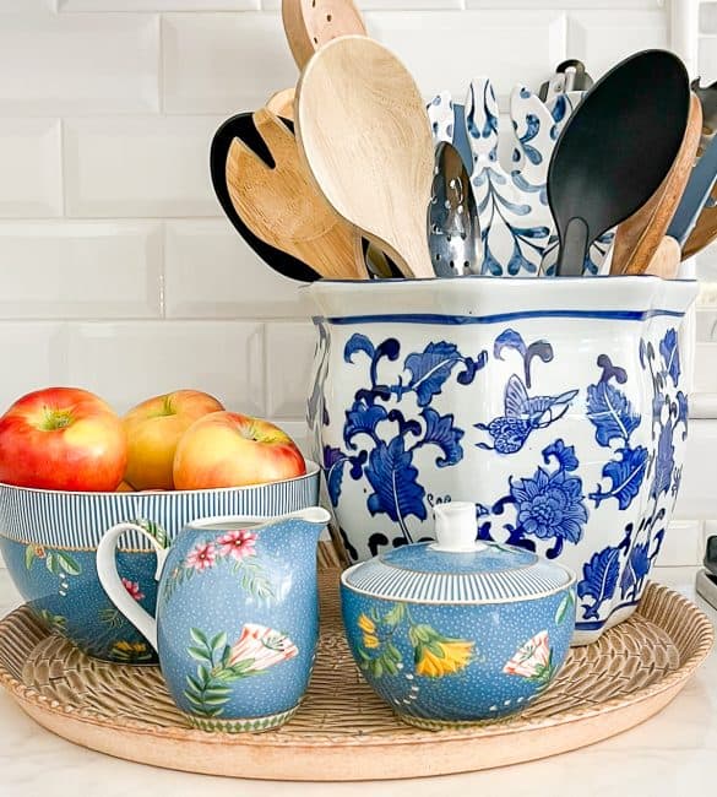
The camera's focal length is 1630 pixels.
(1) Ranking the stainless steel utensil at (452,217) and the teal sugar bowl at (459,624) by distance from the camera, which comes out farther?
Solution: stainless steel utensil
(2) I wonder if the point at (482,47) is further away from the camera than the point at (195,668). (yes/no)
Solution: Yes.
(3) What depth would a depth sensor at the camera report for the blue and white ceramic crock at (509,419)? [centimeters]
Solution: 81.9
